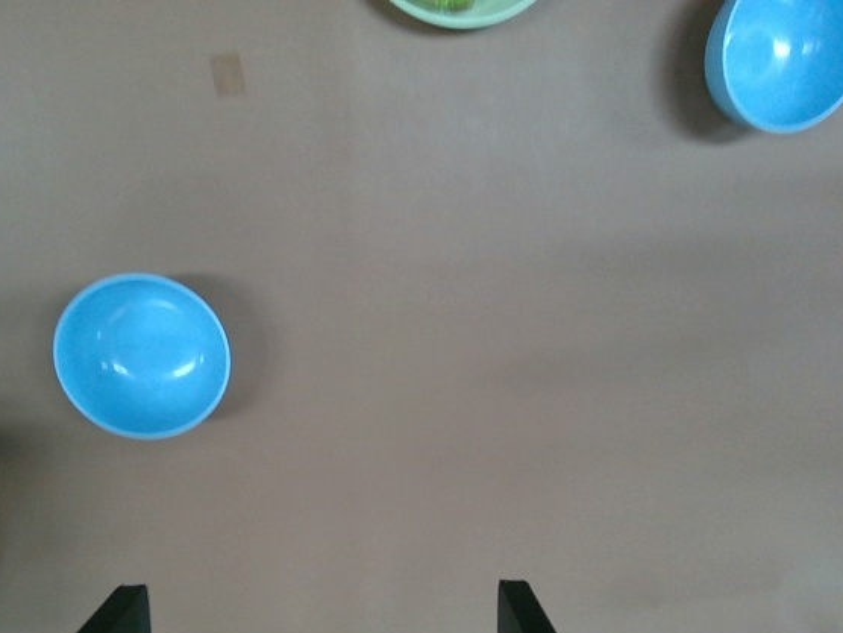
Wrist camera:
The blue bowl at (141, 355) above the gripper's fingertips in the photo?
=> yes
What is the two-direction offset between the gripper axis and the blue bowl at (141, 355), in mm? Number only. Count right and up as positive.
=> [-183, 45]
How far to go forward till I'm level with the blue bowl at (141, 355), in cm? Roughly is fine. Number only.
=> 35
